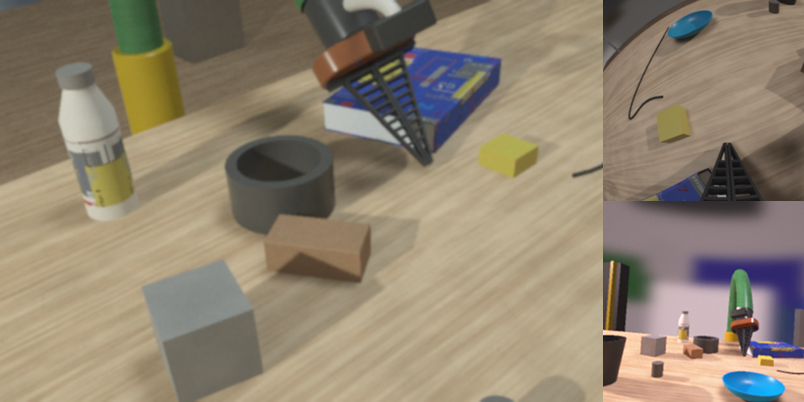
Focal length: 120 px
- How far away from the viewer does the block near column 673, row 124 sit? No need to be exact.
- 139 mm
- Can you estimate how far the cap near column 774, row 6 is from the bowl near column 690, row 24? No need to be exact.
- 213 mm
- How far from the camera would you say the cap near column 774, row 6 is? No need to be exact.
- 168 mm
